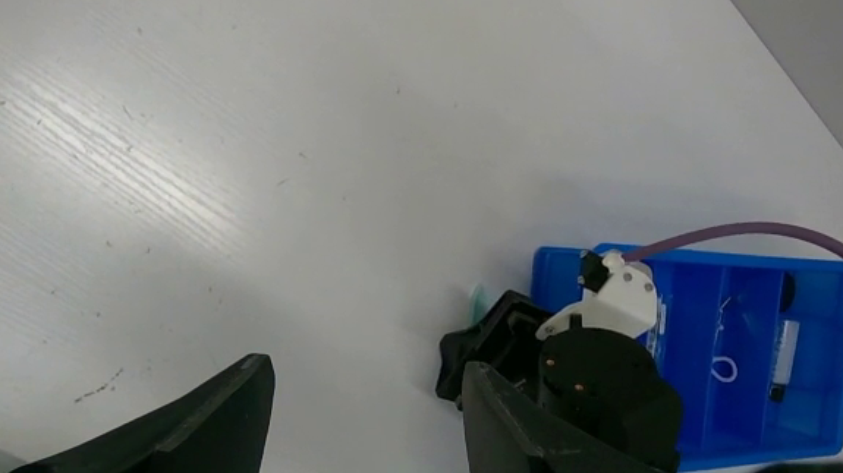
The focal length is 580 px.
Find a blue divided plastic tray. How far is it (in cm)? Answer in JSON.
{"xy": [720, 299], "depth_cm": 58.0}
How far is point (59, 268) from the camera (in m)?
0.40
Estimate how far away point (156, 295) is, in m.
0.42
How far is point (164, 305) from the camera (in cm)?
42.2
